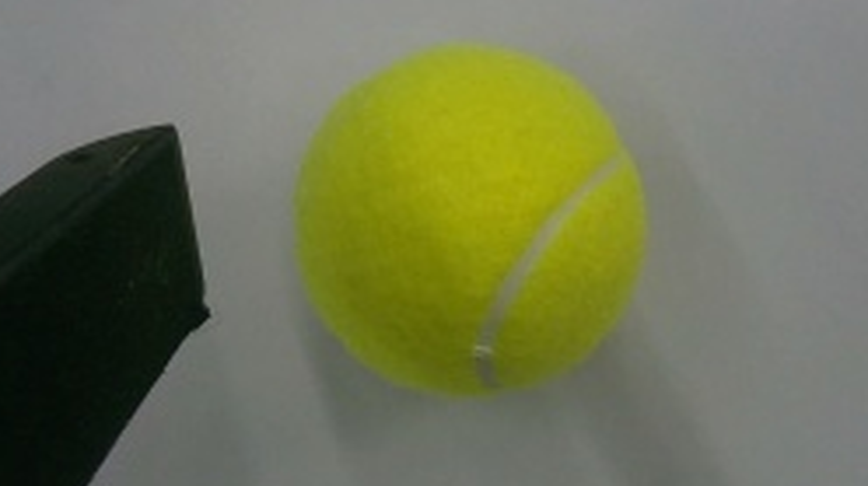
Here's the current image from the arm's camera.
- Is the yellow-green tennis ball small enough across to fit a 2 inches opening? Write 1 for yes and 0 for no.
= 0
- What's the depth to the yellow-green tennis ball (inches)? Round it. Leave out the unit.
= 5
